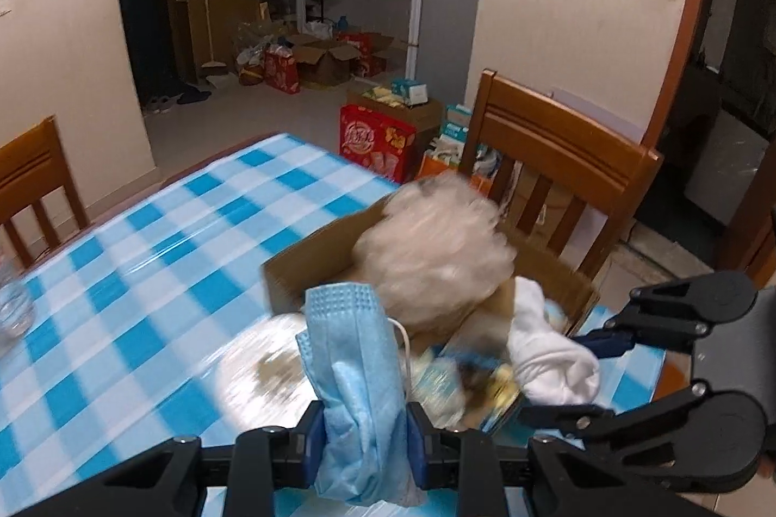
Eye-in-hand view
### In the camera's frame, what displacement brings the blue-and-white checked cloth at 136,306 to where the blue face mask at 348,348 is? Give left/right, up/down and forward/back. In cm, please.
27.5 cm to the right, 2.3 cm down, 29.5 cm back.

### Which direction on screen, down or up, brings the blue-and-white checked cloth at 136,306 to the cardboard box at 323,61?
Up.

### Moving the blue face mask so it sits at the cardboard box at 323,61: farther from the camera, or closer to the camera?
Farther.

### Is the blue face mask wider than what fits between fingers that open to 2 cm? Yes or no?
Yes.

